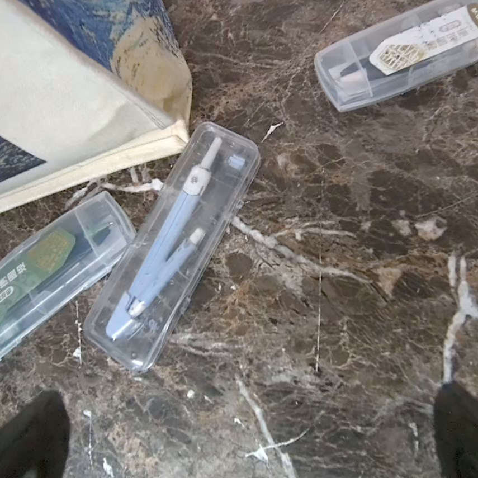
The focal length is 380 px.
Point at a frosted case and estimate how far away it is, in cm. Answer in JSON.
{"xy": [140, 304], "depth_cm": 21.4}
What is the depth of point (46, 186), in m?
0.244
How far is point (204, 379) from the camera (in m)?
0.209
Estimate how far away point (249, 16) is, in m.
0.278
